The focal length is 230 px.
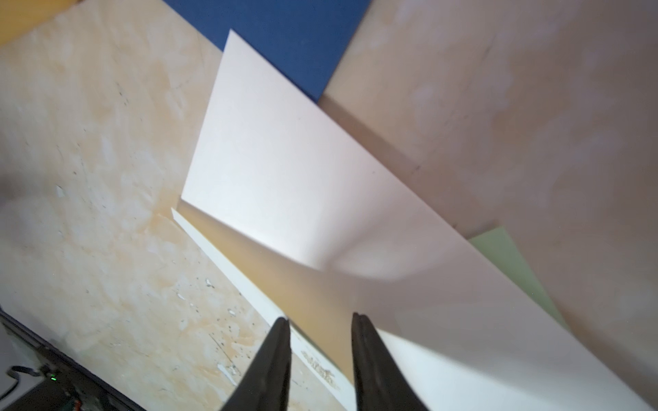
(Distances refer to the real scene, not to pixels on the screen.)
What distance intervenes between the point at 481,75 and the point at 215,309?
187 mm

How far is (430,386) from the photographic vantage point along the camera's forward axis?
10.0cm

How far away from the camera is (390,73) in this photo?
79mm

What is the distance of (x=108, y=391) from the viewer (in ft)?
1.040

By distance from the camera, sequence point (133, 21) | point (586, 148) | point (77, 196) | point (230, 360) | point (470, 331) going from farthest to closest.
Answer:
1. point (77, 196)
2. point (230, 360)
3. point (133, 21)
4. point (470, 331)
5. point (586, 148)

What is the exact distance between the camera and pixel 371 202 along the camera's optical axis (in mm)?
91

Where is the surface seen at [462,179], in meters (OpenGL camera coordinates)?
(0.049, 0.006, -0.079)

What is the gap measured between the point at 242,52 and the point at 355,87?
0.051m

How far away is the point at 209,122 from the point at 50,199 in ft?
0.741

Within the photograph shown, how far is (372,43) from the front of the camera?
0.078 m

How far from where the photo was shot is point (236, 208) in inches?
4.80

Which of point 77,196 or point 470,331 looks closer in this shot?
point 470,331

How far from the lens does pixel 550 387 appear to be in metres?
0.082

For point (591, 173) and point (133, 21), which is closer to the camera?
point (591, 173)

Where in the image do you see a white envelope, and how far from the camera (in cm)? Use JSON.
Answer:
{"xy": [285, 171], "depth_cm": 10.2}

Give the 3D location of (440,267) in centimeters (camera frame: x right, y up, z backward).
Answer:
(4.5, -2.5, -8.7)

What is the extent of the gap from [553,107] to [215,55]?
124 millimetres

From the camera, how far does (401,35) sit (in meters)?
0.074

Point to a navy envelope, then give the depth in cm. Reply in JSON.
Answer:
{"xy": [285, 39], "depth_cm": 8.7}
